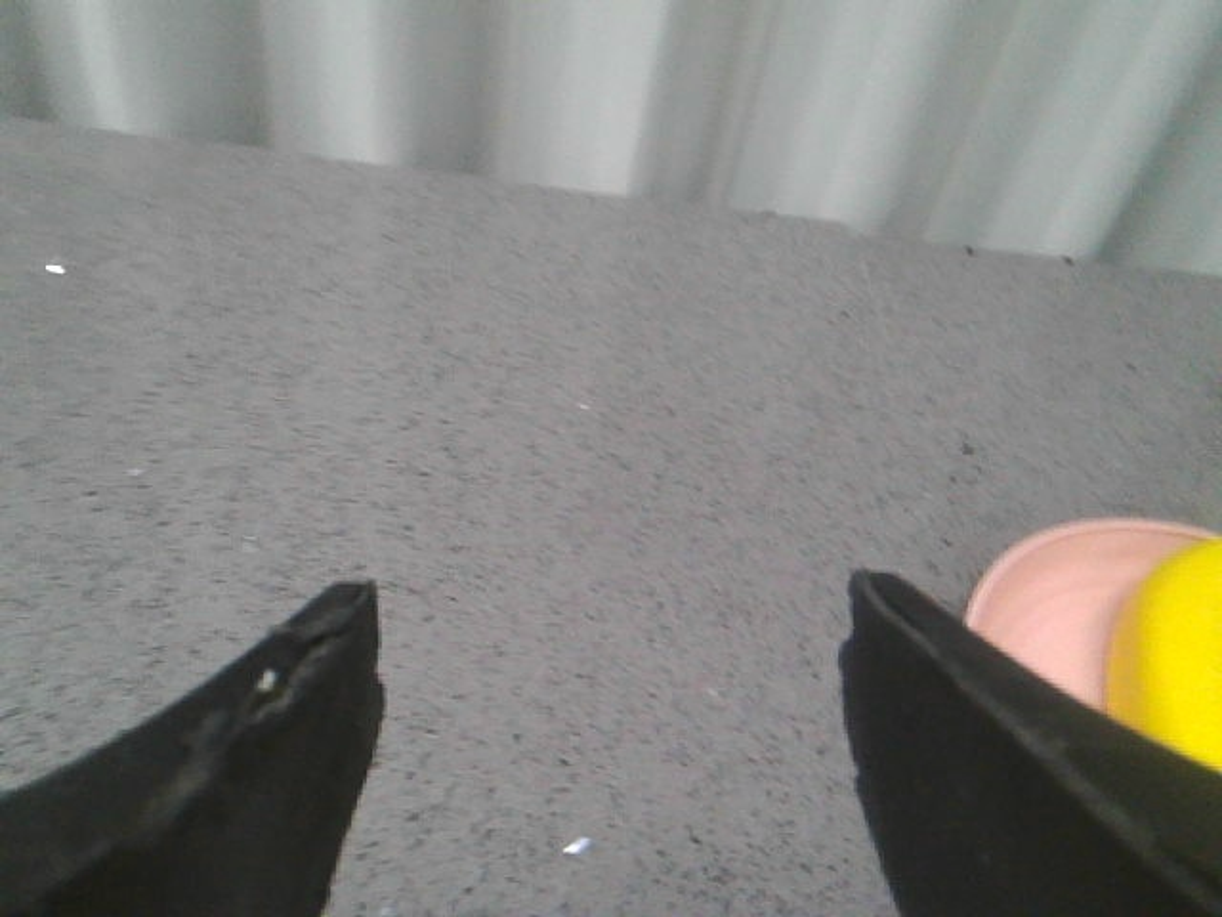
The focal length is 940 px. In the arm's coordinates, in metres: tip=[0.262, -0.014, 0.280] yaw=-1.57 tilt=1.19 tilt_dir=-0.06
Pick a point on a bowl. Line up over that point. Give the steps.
Bowl: at (1051, 597)
Where the gripper would land: below the image
Offset right in the image ≈ 0.200 m
Offset up in the image ≈ 0.156 m
Image right, in the arm's axes = (cos(yaw), sin(yaw)) = (cos(-1.57), sin(-1.57)) = (0.001, -1.000)
Image up, in the arm's axes = (-sin(yaw), cos(yaw)) = (1.000, 0.001)
Move = offset right × image right + offset up × image up = 0.200 × (0.001, -1.000) + 0.156 × (1.000, 0.001) = (0.156, -0.200) m
Target = tip + move = (0.262, -0.014) + (0.156, -0.200) = (0.418, -0.214) m
Length of the move = √(0.156² + (-0.200)²) = 0.254 m
Lined up already (within 0.02 m)? 0.254 ≥ 0.02, so no
